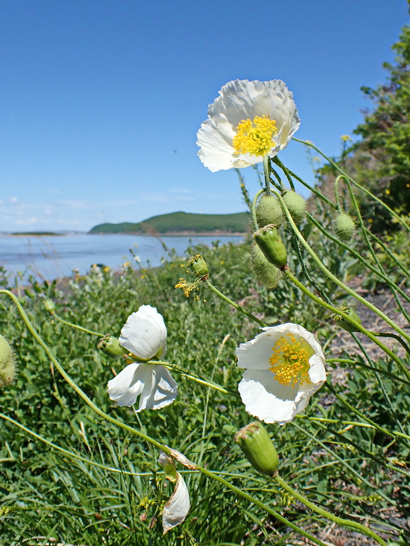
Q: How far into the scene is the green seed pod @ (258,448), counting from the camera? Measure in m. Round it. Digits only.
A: 0.21
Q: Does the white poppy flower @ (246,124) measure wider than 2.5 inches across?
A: No.
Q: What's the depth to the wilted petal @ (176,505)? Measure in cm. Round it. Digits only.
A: 22
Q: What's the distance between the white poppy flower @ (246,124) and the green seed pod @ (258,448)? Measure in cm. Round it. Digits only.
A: 14
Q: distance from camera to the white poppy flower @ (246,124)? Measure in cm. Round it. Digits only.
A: 28
